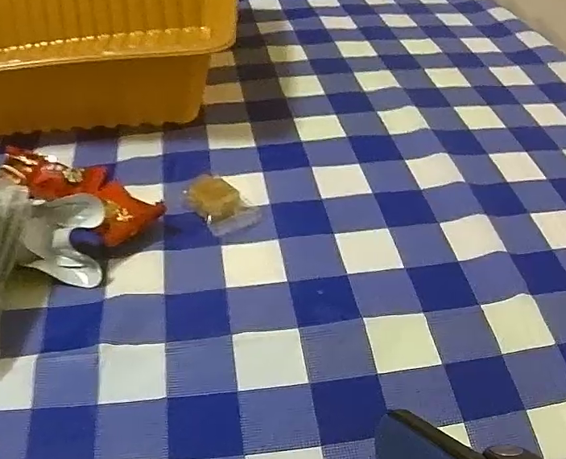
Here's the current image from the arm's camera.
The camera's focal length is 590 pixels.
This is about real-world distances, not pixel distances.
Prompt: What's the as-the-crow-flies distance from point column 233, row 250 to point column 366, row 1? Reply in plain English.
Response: 35.6 centimetres

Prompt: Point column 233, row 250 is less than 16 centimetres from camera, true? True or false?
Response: false

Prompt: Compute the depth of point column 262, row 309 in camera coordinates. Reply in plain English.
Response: Maybe 26.0 centimetres.

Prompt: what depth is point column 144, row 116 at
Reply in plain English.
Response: The depth is 36.6 centimetres.

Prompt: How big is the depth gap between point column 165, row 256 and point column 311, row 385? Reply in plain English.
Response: About 5.5 centimetres further away.

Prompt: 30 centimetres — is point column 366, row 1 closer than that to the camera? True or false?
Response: false

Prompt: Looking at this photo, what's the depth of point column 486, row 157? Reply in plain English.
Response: Maybe 34.9 centimetres.

